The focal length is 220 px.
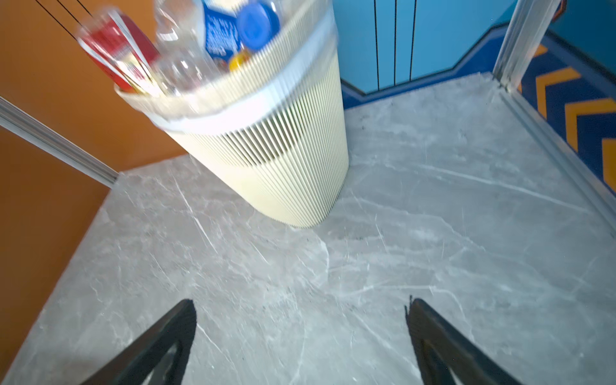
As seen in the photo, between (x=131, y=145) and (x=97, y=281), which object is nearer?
(x=97, y=281)

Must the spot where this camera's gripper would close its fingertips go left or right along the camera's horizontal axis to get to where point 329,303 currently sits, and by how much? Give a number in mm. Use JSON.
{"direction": "right", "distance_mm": 46}

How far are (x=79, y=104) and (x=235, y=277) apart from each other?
0.614 m

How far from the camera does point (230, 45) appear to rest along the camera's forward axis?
257mm

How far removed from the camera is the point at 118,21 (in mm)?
219

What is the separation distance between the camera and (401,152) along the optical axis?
437 mm

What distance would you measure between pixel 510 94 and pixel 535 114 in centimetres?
6.7

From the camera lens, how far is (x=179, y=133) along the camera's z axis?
24.0 cm

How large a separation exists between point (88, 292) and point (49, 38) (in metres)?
0.534

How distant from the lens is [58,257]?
24.40 inches

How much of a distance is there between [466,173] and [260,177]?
0.352 meters

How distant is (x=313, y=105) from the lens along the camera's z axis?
259mm

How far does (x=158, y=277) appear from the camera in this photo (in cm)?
47.4

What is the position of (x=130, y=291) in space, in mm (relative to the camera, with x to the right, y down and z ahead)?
(-378, 217, 479)

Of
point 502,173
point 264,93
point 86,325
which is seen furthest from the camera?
point 86,325

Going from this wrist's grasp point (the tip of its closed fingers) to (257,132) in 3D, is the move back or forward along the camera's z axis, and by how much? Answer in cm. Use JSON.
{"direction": "forward", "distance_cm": 12.3}

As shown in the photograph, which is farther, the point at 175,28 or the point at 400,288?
the point at 400,288

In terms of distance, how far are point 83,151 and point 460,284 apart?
1.042 metres

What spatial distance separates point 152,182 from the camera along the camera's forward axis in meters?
0.675

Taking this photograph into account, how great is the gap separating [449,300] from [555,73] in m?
0.437

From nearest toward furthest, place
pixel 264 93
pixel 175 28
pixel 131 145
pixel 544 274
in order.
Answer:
pixel 264 93 < pixel 175 28 < pixel 544 274 < pixel 131 145

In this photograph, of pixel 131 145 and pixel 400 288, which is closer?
pixel 400 288

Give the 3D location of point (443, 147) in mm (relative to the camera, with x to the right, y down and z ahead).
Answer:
(273, -71, 413)

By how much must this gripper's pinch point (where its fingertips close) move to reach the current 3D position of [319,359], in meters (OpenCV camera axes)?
(0.027, 0.178, 0.211)

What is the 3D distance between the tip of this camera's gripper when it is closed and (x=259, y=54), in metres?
0.171

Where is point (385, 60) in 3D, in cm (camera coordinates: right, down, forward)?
(19.1, -26.5, 48.4)

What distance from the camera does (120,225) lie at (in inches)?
24.14
